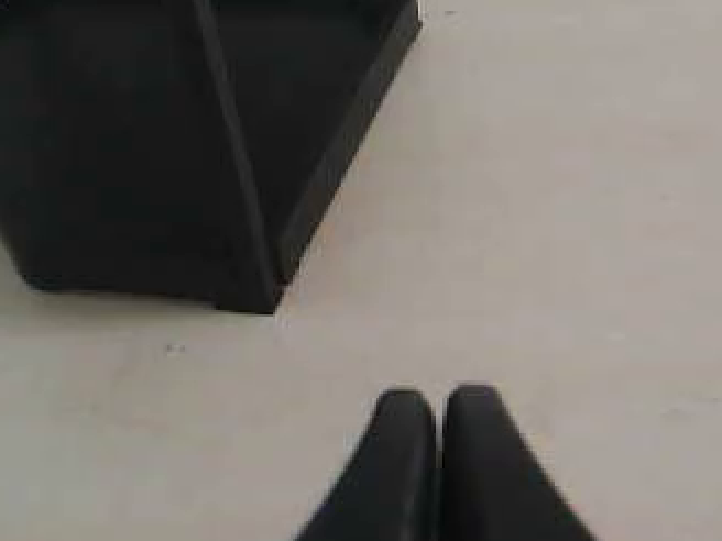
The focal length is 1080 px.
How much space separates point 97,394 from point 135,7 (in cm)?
27.8

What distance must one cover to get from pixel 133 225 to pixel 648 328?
20.3 centimetres

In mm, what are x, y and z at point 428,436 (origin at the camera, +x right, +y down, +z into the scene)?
(6, 16, 104)

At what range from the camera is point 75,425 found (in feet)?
1.242

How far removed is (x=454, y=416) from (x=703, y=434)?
0.247 m

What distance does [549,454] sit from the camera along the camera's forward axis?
1.106ft

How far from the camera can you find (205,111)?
1.146 feet

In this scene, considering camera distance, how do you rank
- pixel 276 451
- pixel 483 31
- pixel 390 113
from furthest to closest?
1. pixel 483 31
2. pixel 390 113
3. pixel 276 451

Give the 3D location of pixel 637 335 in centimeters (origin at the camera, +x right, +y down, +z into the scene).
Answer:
(9.5, 2.2, 37.0)

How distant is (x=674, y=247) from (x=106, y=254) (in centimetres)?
21.3

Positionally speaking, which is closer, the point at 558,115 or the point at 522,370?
the point at 522,370

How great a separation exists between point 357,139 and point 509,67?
0.092m

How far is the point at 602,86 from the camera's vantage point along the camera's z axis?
49.4 centimetres

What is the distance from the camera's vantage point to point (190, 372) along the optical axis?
0.390 metres

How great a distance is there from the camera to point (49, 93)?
0.531 meters

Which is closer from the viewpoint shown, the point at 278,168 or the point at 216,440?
the point at 216,440

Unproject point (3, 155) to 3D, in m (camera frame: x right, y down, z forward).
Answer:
(-0.157, -0.052, 0.492)

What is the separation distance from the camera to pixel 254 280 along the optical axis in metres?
0.396

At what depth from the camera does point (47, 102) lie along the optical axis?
524mm

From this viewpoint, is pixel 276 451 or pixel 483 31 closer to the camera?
pixel 276 451

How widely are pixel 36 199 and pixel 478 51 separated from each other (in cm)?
22.2

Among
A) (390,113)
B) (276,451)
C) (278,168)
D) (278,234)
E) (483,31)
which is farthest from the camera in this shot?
(483,31)

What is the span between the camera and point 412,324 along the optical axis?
391 millimetres
